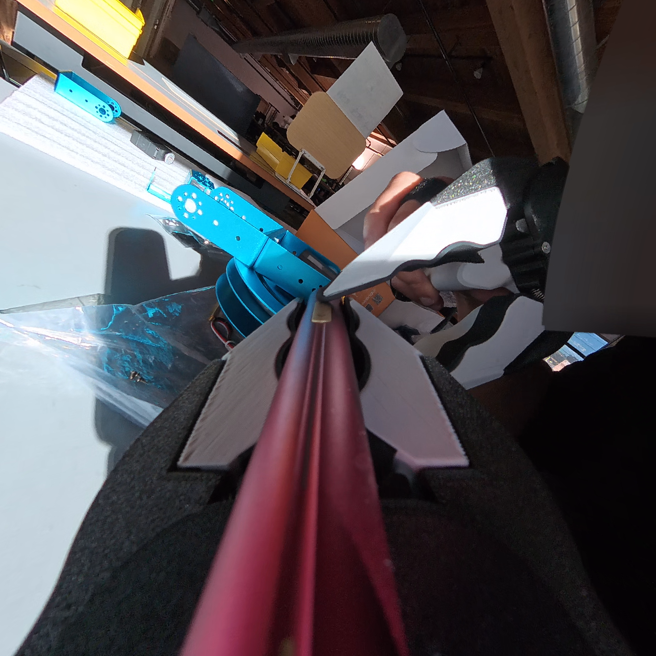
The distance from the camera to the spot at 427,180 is 15.7 cm.
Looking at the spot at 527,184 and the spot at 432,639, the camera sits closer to the spot at 432,639.
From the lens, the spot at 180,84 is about 155.2 cm away.
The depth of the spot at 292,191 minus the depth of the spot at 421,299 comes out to 104.2 cm.
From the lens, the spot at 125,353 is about 17.1 cm away.
